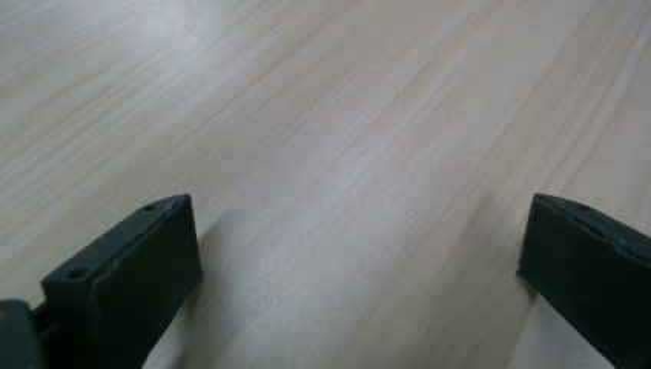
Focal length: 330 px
Operator: How far from the camera would you say the spot at pixel (191, 352) is? Round it.
Robot: 0.09 metres.
Operator: Which sits further from the lens, the spot at pixel (63, 86) or the spot at pixel (218, 257)?
Robot: Looks like the spot at pixel (63, 86).
Operator: How far does the spot at pixel (155, 71) sit from the spot at pixel (63, 86)? Round it.
Robot: Approximately 0.04 metres.
Operator: Say whether the spot at pixel (29, 231) is located less than 0.2 metres from the camera that shot this.
Robot: Yes.
